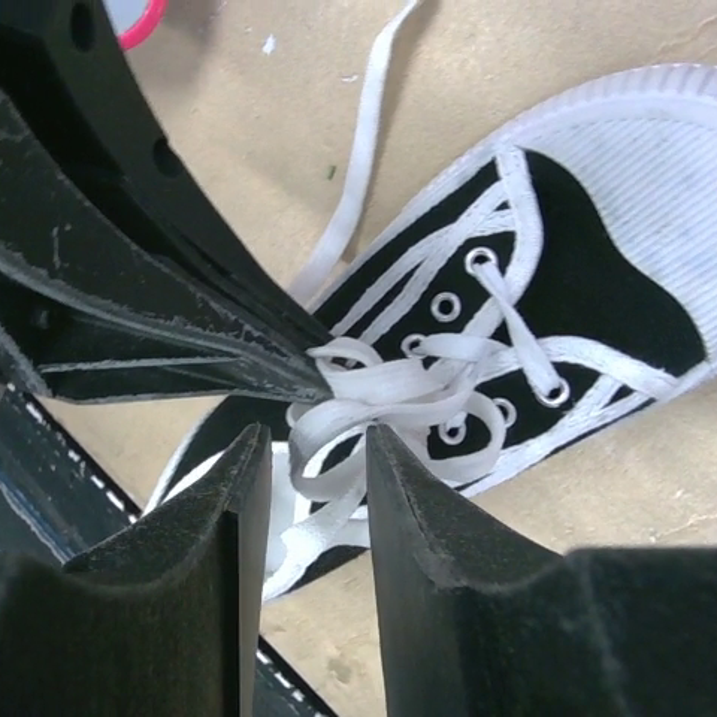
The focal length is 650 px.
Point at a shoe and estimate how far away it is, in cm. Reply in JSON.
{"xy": [622, 239], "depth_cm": 16.4}
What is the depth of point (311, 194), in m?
0.250
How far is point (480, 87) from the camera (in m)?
0.210
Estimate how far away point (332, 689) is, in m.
0.309
